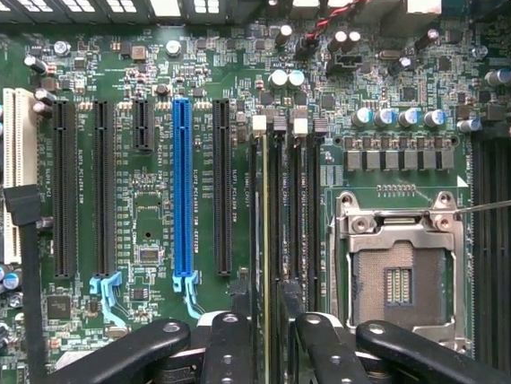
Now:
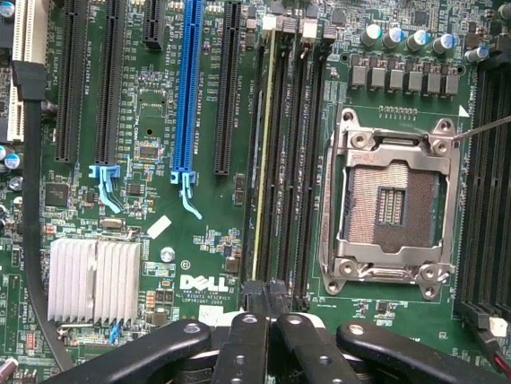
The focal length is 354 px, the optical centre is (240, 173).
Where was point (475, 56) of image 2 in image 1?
[467, 128]
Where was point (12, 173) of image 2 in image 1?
[12, 291]
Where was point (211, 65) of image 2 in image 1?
[204, 161]
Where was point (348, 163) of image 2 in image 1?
[351, 249]
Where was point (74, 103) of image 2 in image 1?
[70, 215]
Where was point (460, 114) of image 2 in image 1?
[458, 185]
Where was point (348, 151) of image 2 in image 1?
[350, 236]
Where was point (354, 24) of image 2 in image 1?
[344, 106]
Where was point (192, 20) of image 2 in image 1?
[181, 123]
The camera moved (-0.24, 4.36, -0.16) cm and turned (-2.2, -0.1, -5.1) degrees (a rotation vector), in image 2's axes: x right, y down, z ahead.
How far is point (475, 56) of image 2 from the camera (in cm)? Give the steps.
Match in image 1: (467, 128)
Lens distortion: small
Without the rotation = (467, 128) rotated by (2.2, 0.1, 5.1) degrees = (473, 135)
Parallax in y = 135 - 56 = 79 px
Pixels from centre = 135 - 173 = -38 px
Depth = (focal length · move down - pixels from centre · move ahead) / parallax = (354 · 4.36 - (-38) · (-0.16)) / 79 = (1543.44 - 6.08) / 79 = 1537.36 / 79 = 19.5 cm
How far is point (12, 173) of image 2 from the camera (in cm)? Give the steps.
Match in image 1: (12, 291)
Lens distortion: small
Without the rotation = (12, 291) rotated by (2.2, 0.1, 5.1) degrees = (6, 256)
Parallax in y = 256 - 173 = 83 px
Pixels from centre = 256 - 173 = 83 px
Depth = (focal length · move down - pixels from centre · move ahead) / parallax = (354 · 4.36 - 83 · (-0.16)) / 83 = (1543.44 - (-13.28)) / 83 = 1556.72 / 83 = 18.8 cm
